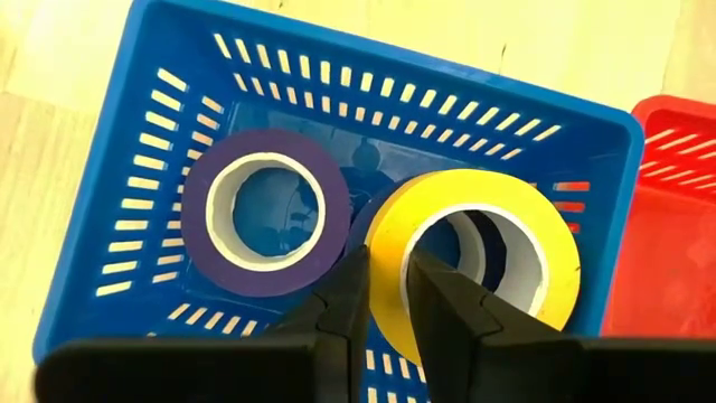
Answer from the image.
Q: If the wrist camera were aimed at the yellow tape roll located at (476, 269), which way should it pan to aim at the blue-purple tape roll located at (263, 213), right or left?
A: left
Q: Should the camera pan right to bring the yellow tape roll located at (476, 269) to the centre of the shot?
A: yes
